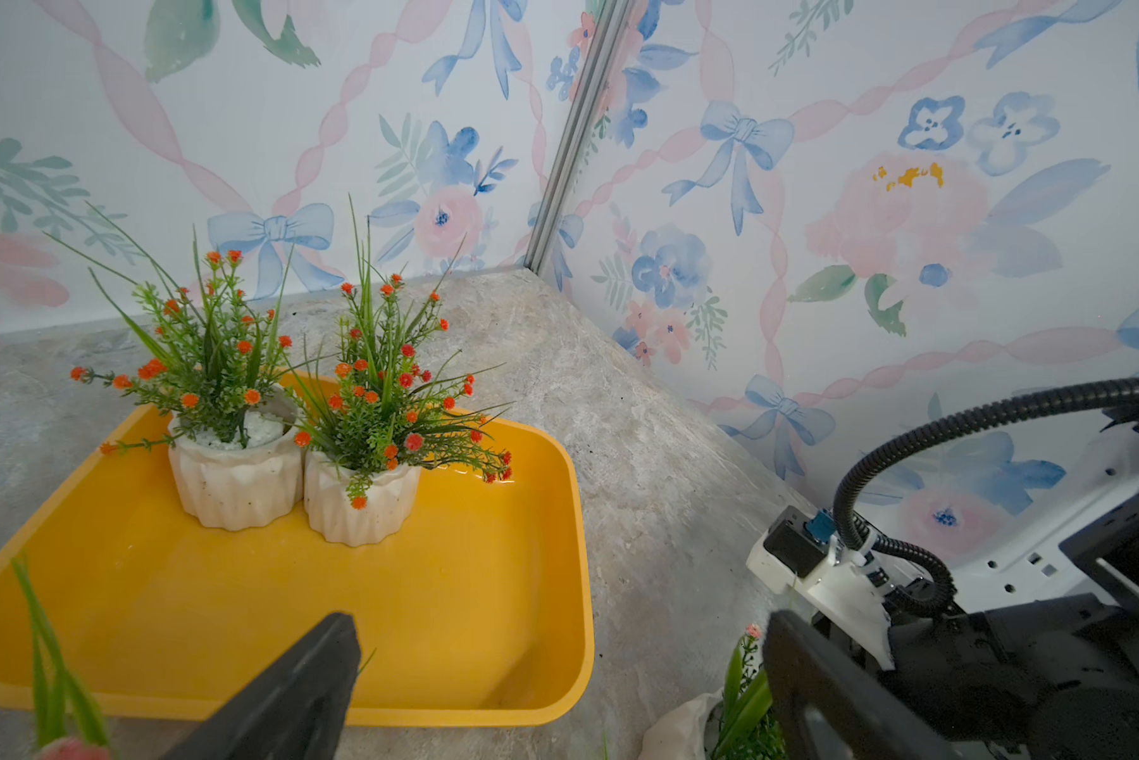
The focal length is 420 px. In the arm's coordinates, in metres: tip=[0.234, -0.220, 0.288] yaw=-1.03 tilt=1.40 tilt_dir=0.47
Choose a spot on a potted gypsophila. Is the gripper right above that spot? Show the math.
Potted gypsophila: at (211, 375)
Where the gripper would land: below the picture
Offset right in the picture ≈ -0.197 m
Offset up in the picture ≈ 0.186 m
Picture right, in the arm's axes = (cos(yaw), sin(yaw)) = (cos(-1.03), sin(-1.03)) = (0.515, -0.857)
Picture up, in the arm's axes = (-sin(yaw), cos(yaw)) = (0.857, 0.515)
Move = offset right × picture right + offset up × picture up = -0.197 × (0.515, -0.857) + 0.186 × (0.857, 0.515) = (0.058, 0.265) m
Target = tip + move = (0.234, -0.220) + (0.058, 0.265) = (0.292, 0.045) m
Distance to move = √(0.058² + 0.265²) = 0.271 m
Lined up (within 0.02 m)? 0.271 ≥ 0.02, so no
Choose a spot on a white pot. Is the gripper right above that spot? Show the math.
White pot: at (350, 526)
Where the gripper would land: below the picture
Offset right in the picture ≈ -0.095 m
Offset up in the picture ≈ 0.164 m
Picture right, in the arm's axes = (cos(yaw), sin(yaw)) = (cos(-1.03), sin(-1.03)) = (0.515, -0.857)
Picture up, in the arm's axes = (-sin(yaw), cos(yaw)) = (0.857, 0.515)
Move = offset right × picture right + offset up × picture up = -0.095 × (0.515, -0.857) + 0.164 × (0.857, 0.515) = (0.092, 0.166) m
Target = tip + move = (0.234, -0.220) + (0.092, 0.166) = (0.326, -0.054) m
Distance to move = √(0.092² + 0.166²) = 0.190 m
Lined up (within 0.02 m)? 0.190 ≥ 0.02, so no
